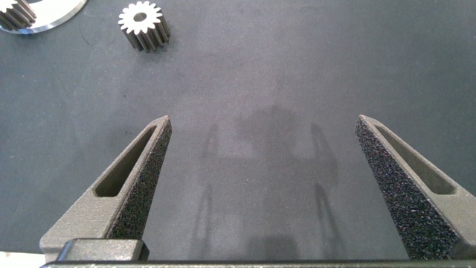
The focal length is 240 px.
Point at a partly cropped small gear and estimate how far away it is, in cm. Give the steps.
Pixel: (144, 27)
Opposite edges: (127, 37), (162, 14)
Span in the image = √((162 − 127)² + (37 − 14)²) = 42 px
Actual span ≈ 4.7 cm
Depth = focal length × actual span ÷ span in the image = 240 × 4.7 ÷ 42 = 26.9 cm
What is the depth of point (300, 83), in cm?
26.5
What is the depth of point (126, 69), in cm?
28.3
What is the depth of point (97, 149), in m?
0.25
